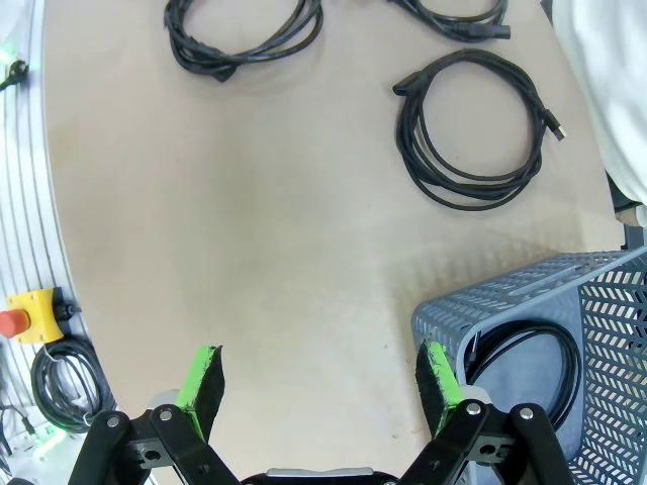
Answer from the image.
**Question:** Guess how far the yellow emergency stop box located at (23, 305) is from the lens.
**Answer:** That's 38.0 cm.

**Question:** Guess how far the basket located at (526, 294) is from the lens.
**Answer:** That's 22.7 cm.

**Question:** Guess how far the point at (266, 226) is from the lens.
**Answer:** That's 31.5 cm.

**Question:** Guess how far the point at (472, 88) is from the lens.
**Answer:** That's 32.4 cm.

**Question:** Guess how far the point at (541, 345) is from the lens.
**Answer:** That's 33.4 cm.

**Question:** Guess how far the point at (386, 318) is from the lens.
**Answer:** That's 32.5 cm.

